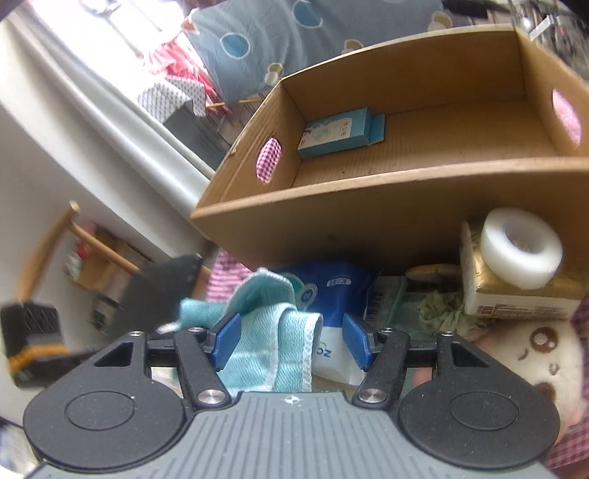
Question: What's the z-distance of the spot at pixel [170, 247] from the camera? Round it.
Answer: Roughly 118 centimeters from the viewpoint.

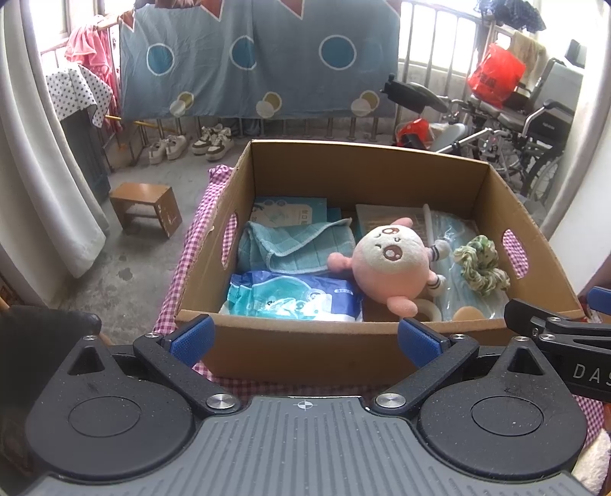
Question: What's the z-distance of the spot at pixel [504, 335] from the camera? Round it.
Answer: Roughly 18 centimeters from the viewpoint.

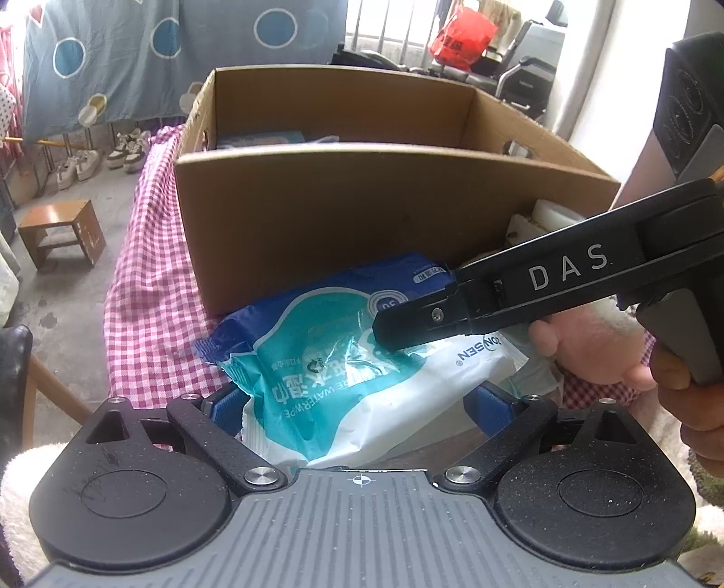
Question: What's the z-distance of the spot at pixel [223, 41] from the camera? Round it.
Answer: Roughly 112 centimeters from the viewpoint.

